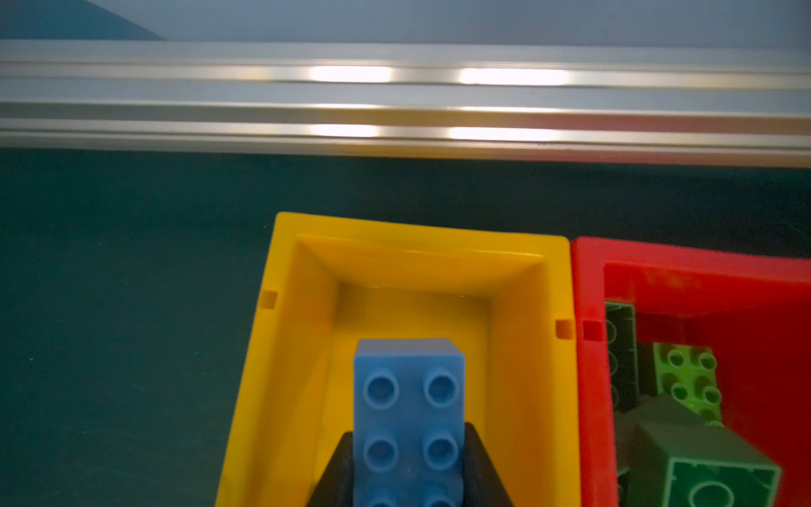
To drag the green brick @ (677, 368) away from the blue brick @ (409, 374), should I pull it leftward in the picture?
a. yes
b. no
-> b. no
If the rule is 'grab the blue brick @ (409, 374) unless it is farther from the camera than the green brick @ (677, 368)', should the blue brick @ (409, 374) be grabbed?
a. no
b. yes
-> b. yes
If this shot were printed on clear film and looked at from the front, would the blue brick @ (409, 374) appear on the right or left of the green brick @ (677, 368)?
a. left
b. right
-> a. left
